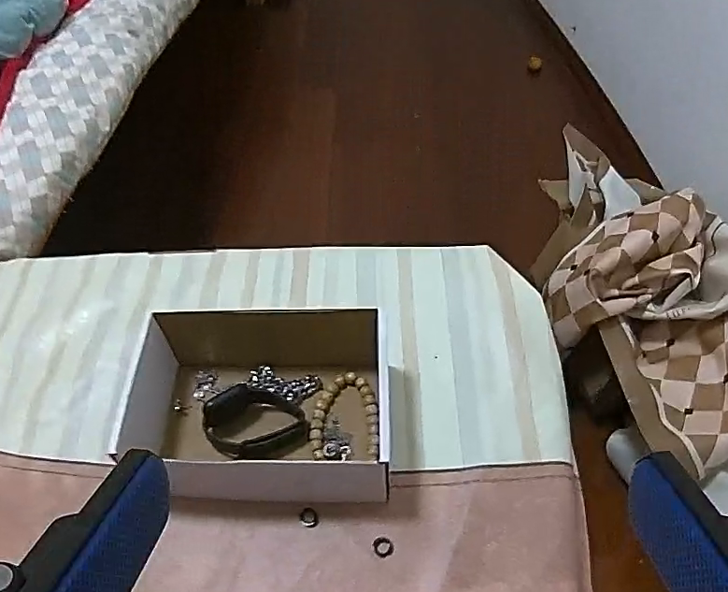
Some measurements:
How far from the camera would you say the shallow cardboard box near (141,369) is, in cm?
About 39.2 centimetres from the camera.
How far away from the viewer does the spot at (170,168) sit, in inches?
Depth: 54.8 inches.
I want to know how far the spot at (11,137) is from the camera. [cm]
I'd say 69.1 centimetres.
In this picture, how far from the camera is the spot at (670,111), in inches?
The depth is 42.5 inches.
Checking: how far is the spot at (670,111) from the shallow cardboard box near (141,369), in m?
Around 1.162 metres.
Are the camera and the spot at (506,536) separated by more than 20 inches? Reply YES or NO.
NO.
